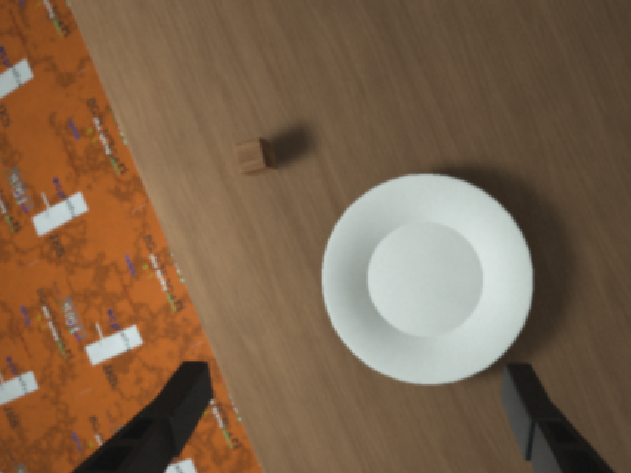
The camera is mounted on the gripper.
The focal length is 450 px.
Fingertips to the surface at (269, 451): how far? 35.5 cm
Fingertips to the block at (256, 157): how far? 30.6 cm
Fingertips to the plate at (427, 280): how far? 25.6 cm
